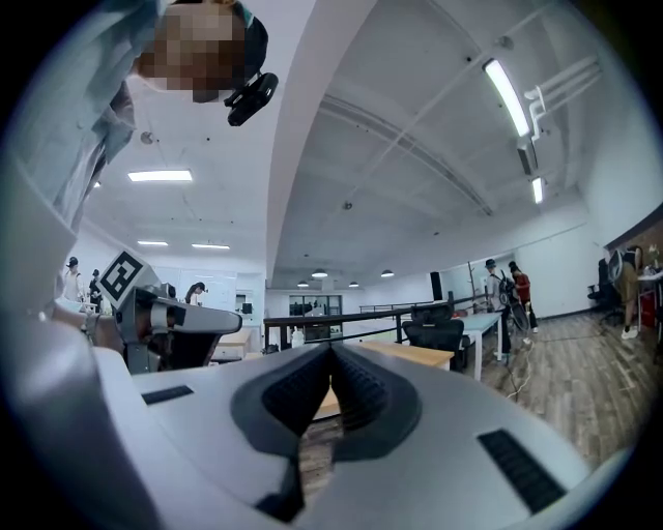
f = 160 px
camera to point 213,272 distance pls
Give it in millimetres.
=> Approximately 4549 millimetres.
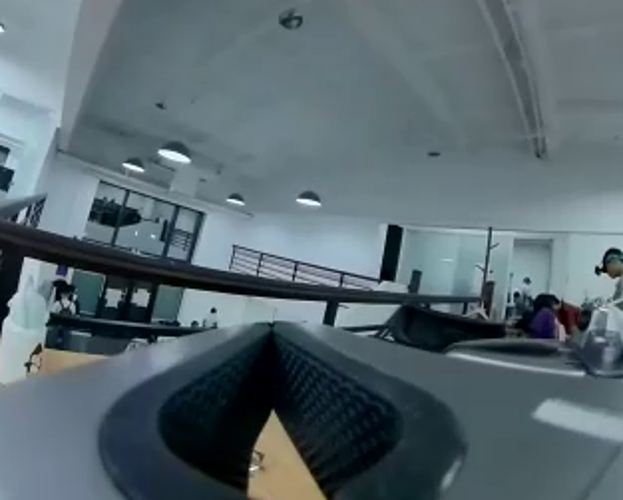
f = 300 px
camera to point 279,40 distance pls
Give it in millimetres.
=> Approximately 2769 millimetres.
